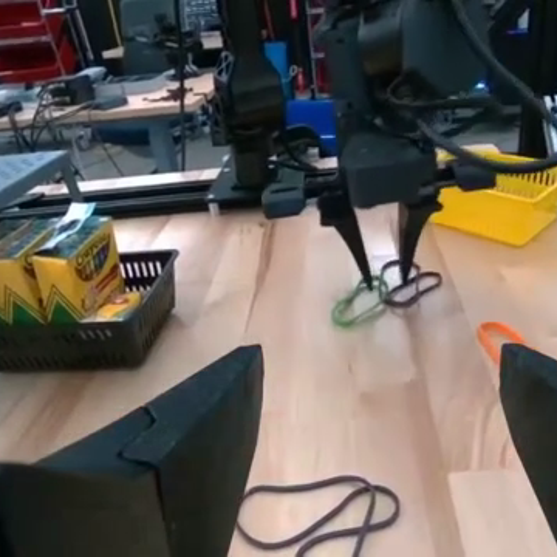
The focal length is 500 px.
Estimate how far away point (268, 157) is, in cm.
64.0
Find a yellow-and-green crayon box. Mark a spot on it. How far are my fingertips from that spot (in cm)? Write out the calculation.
Where the fingertips would meet: pixel (386, 370), depth ~ 11.0 cm
Yellow-and-green crayon box: pixel (76, 262), depth ~ 35.5 cm
Ahead = object depth - fingertip depth = 35.5 - 11.0 = 24.5 cm
Right of the fingertips ~ -19.8 cm
Down from the fingertips ~ -3.4 cm
Straight-line distance = sqrt(ahead**2 + right**2 + down**2) = sqrt(24.5**2 + (-19.8)**2 + (-3.4)**2) = 31.7 cm
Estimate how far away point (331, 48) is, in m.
0.349
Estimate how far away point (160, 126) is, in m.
2.069
